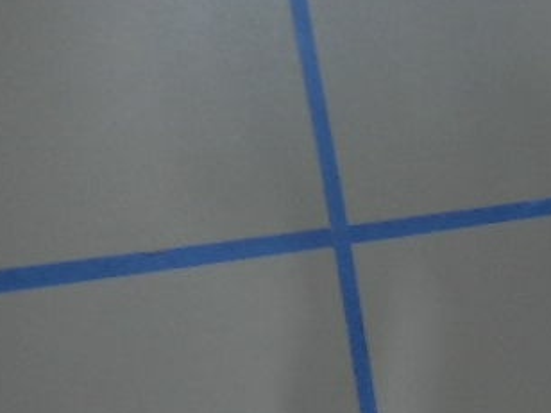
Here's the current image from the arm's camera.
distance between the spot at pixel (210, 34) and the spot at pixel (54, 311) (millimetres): 152
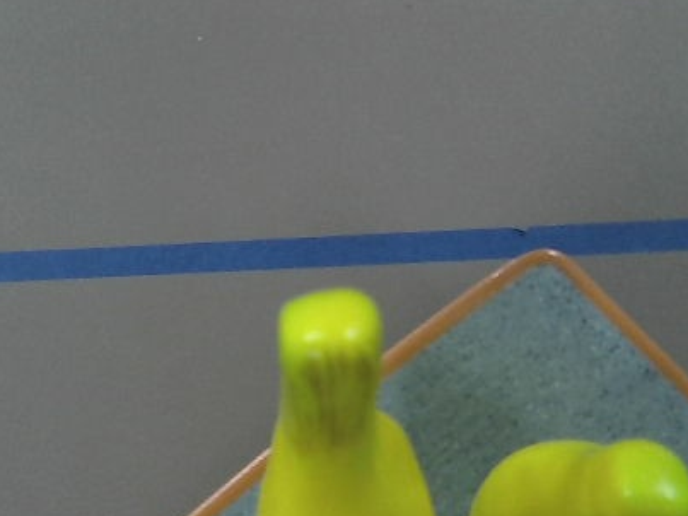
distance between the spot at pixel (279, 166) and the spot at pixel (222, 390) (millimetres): 75
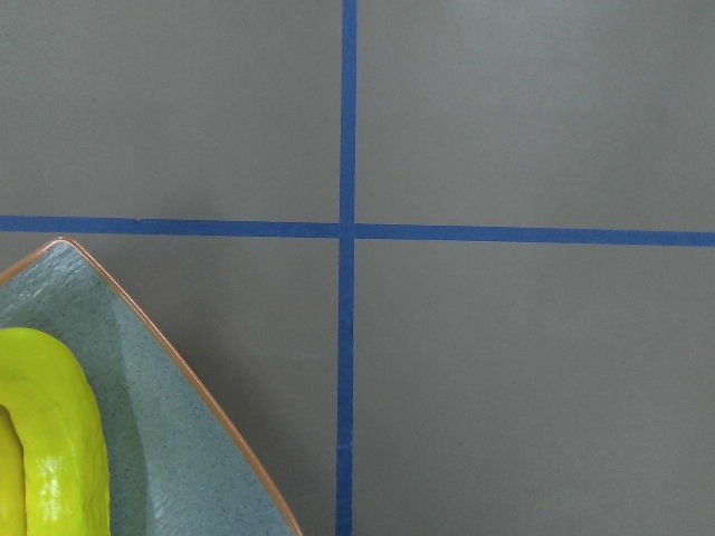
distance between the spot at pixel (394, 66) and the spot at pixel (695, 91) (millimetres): 220
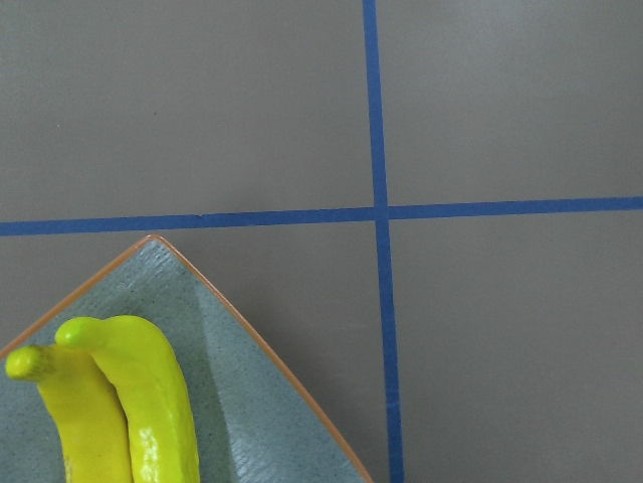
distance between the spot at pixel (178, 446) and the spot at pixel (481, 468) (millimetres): 213
